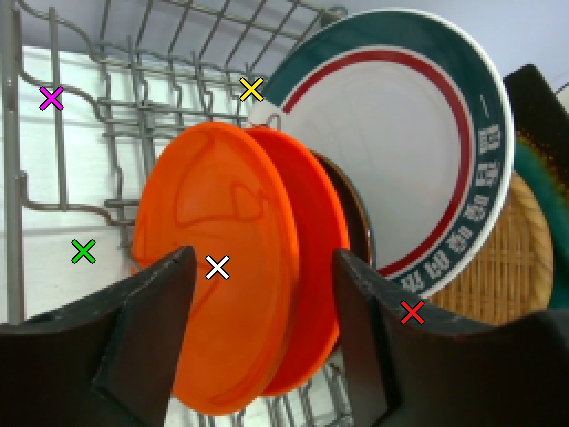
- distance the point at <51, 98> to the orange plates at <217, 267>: 19.6 cm
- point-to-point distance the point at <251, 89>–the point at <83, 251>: 22.7 cm
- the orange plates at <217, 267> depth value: 18.3 cm
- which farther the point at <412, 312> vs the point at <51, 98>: the point at <51, 98>
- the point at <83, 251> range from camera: 23.4 cm
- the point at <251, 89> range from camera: 37.0 cm
